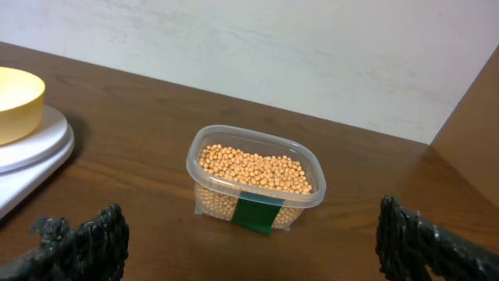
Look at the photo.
the move, not forward, that aims the claw at the yellow scoop at 21,85?
Answer: left 28 centimetres; up 0 centimetres
How much further along its pointing direction must the tool tip go to reach the level of the scale at 33,155?
Answer: 16 centimetres
What's the spacing between the jaw tips and the green label at 255,214?
Answer: 19 centimetres
